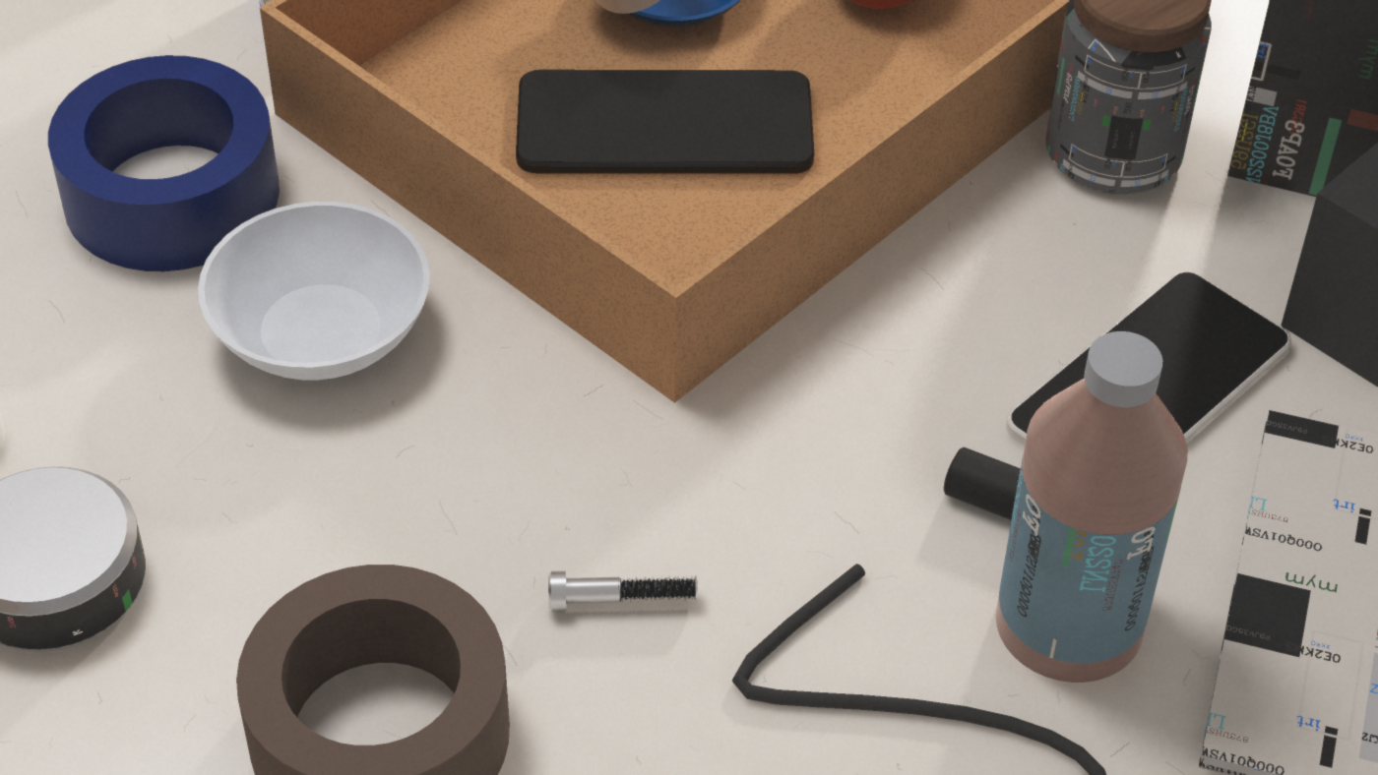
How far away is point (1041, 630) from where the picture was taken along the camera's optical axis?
112.2 centimetres

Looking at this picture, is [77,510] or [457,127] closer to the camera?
[77,510]

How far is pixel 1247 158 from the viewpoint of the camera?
1.347 meters

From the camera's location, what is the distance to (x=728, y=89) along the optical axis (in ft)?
4.543

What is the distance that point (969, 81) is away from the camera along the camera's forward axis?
1.302 meters

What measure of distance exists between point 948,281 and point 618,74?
0.225 metres

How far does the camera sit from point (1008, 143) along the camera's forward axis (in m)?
1.376

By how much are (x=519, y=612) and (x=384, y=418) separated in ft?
0.447

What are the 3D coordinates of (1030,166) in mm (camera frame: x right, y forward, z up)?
(183, 1364, 119)

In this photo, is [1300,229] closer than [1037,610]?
No

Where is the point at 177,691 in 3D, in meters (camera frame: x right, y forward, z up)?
(-0.228, 1.132, -0.136)

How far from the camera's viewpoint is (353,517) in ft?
3.933

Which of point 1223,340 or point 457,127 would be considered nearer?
point 1223,340

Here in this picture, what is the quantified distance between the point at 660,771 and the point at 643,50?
47.2cm

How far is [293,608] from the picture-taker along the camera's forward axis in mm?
1104

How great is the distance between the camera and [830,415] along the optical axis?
1245 mm

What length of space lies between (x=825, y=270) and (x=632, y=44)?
20.9cm
